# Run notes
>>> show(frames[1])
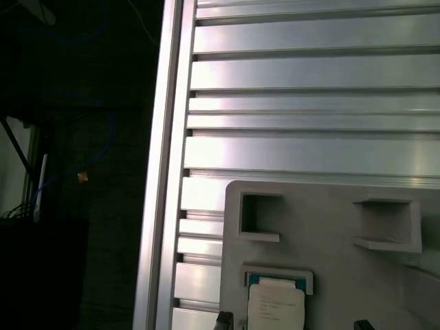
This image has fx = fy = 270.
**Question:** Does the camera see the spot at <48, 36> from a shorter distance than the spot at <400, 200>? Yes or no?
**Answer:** no

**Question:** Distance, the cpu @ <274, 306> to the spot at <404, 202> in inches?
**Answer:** 5.3 in

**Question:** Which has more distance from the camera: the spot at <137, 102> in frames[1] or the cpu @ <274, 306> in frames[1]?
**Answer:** the spot at <137, 102> in frames[1]

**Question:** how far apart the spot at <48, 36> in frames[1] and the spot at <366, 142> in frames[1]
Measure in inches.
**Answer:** 54.3 in

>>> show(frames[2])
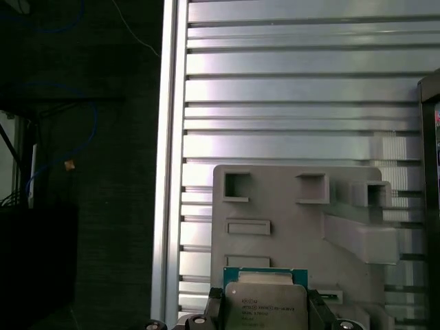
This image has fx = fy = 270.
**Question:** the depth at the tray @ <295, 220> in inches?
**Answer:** 13.8 in

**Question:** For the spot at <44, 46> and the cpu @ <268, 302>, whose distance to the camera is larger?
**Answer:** the spot at <44, 46>

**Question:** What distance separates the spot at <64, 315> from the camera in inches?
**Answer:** 46.0 in

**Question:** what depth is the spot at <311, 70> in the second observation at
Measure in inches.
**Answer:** 14.7 in

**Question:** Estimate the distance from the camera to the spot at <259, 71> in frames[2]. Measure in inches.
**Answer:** 15.0 in

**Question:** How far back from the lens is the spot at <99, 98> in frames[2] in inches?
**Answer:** 48.7 in

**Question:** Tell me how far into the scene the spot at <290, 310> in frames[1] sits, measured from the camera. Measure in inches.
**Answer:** 8.9 in

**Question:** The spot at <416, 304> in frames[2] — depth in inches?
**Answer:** 13.3 in

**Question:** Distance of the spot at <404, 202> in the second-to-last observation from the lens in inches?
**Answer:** 8.5 in

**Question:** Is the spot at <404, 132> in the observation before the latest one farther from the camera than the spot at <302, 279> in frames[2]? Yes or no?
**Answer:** yes

